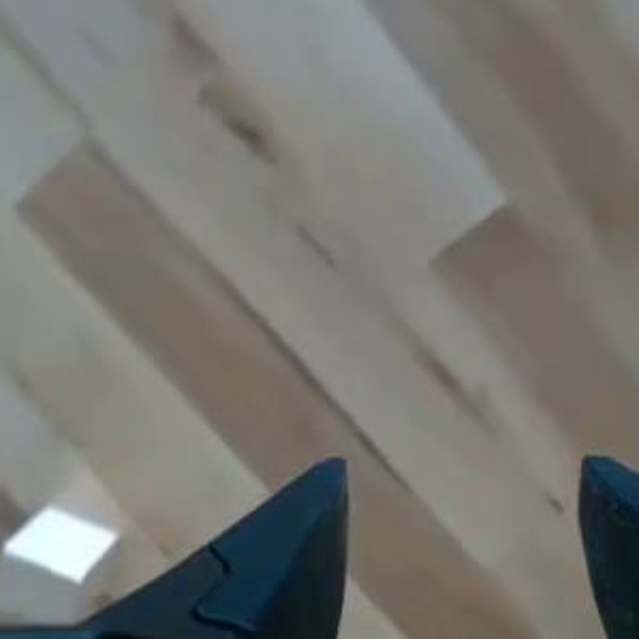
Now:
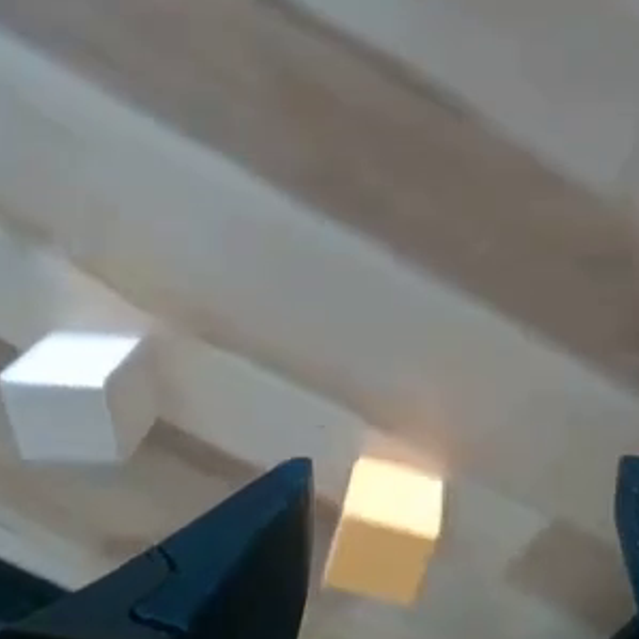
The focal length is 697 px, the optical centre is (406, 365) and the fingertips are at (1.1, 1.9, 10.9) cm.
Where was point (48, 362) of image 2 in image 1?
[43, 540]
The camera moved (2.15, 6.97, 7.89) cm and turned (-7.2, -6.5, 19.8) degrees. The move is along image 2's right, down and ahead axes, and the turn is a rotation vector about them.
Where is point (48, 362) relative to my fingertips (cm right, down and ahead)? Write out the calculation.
Match in image 1: (43, 540)
Lens distortion: small
With the camera's turn undone = (43, 540) rotated by (7.2, 6.5, -19.8) degrees = (205, 535)
Shift in y = 535 - 362 = 173 px
Pixels from centre = 535 - 365 = 170 px
Depth = (focal length · move down - pixels from centre · move ahead) / shift = (697 · 6.97 - 170 · 7.89) / 173 = (4858.09 - 1341.3) / 173 = 3516.79 / 173 = 20.3 cm
Right of the camera = (x - centre x) · depth / focal length = (48 - 406) · 20.3 / 697 = -10.4 cm
Down from the camera = (y - centre y) · depth / focal length = (362 - 365) · 20.3 / 697 = -0.1 cm
From the fingertips = (right, down, depth) - fingertips = (-10.4, -0.1, 20.3) - (1.1, 1.9, 10.9) = (-11.5, -2.0, 9.4) cm
Between the fingers? no
